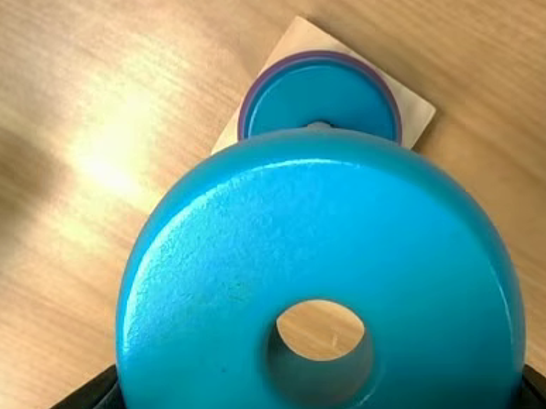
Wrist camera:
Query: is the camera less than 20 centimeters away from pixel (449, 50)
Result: No
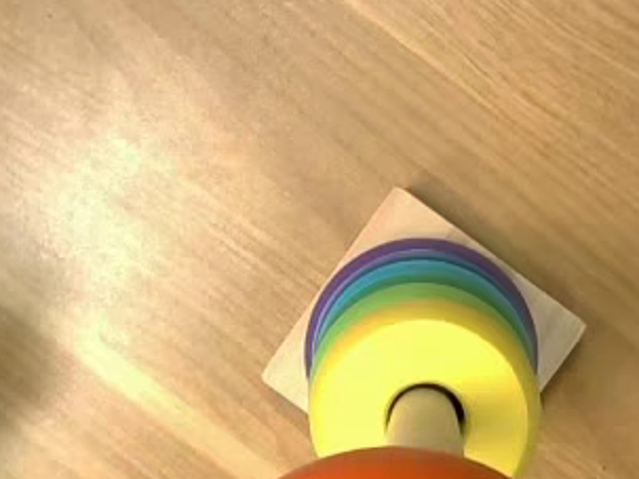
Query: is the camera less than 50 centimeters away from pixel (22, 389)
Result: Yes
